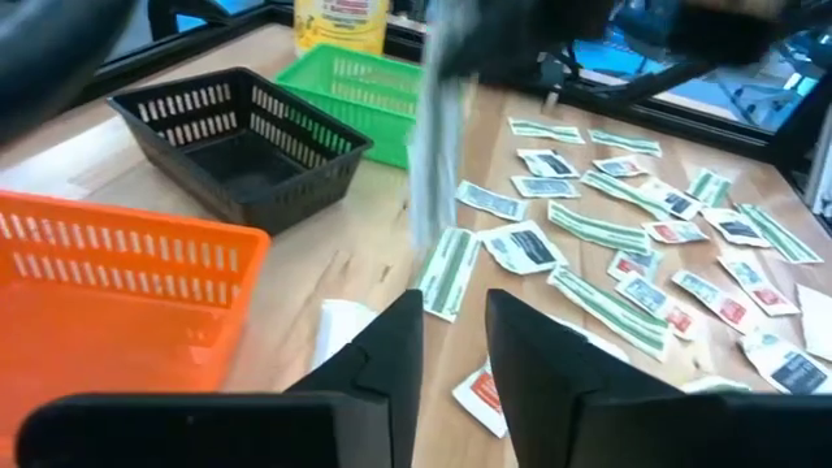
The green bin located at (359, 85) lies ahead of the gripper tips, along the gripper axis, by 38.4 cm.
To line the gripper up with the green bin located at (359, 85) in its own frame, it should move 7.5 cm left and 5.6 cm up.
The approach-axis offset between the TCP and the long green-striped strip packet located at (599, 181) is 33.4 cm.
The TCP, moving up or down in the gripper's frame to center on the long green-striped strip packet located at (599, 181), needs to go 3.8 cm down.
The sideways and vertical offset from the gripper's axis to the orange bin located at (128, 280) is 17.2 cm left and 4.6 cm down.
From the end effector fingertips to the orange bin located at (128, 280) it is 21.1 cm.
